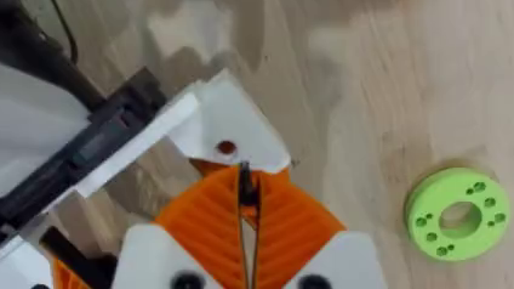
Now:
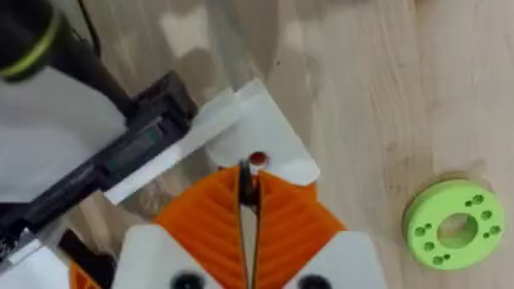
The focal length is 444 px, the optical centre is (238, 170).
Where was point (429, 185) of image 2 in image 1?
[429, 174]
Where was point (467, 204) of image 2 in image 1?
[468, 192]
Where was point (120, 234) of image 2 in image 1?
[121, 235]
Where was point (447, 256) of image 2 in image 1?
[452, 247]
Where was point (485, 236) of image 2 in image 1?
[490, 224]
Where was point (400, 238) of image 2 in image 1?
[401, 229]
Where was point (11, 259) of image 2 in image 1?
out of view
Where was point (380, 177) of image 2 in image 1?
[377, 168]
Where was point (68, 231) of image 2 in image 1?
[52, 228]
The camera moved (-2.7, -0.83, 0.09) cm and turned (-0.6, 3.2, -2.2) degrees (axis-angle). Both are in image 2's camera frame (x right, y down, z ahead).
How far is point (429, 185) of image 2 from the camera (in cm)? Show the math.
Match in image 1: (429, 174)
Lens distortion: small
Without the rotation = (429, 174) rotated by (0.6, -3.2, 2.2) degrees = (400, 176)
Shift in x = 400 − 429 = -29 px
Pixels from centre = 400 − 238 = 162 px
Depth = (focal length × move right − pixels from centre × move ahead) / shift = (444 × (-2.7) − 162 × 0.09) / (-29) = (-1198.8 − 14.58) / (-29) = -1213.38 / (-29) = 41.8 cm
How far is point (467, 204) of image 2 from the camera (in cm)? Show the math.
Match in image 1: (468, 192)
Lens distortion: small
Without the rotation = (468, 192) rotated by (0.6, -3.2, 2.2) degrees = (436, 195)
Shift in x = 436 − 467 = -31 px
Pixels from centre = 436 − 238 = 198 px
Depth = (focal length × move right − pixels from centre × move ahead) / shift = (444 × (-2.7) − 198 × 0.09) / (-31) = (-1198.8 − 17.82) / (-31) = -1216.62 / (-31) = 39.2 cm
